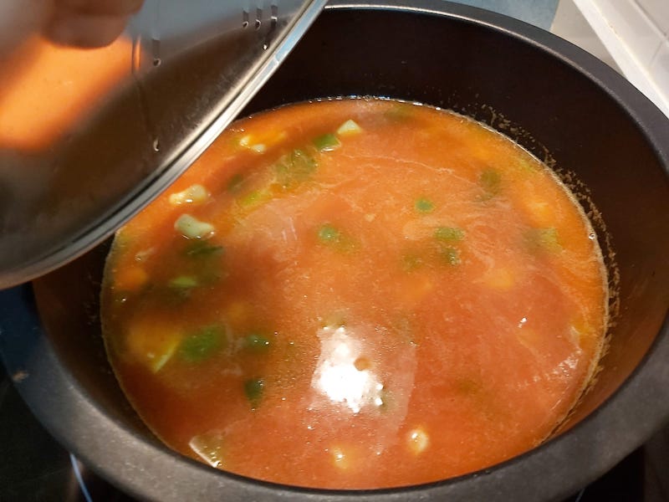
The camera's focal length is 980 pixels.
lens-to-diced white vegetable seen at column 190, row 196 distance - 50.8 cm
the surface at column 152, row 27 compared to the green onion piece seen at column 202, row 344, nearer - The surface at column 152, row 27
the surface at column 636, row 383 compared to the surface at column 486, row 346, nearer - The surface at column 636, row 383
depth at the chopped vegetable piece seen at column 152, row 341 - 44.9 cm
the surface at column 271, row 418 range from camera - 41.6 cm
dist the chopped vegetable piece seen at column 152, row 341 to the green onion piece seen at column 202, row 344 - 2.4 cm
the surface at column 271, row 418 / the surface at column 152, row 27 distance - 17.4 cm
